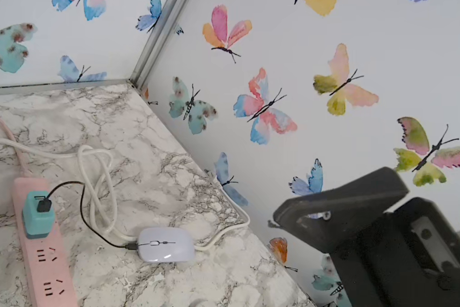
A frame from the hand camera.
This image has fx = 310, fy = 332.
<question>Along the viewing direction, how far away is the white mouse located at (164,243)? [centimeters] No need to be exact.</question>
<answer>51 cm</answer>
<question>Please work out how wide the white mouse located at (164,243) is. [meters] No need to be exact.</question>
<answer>0.06 m</answer>
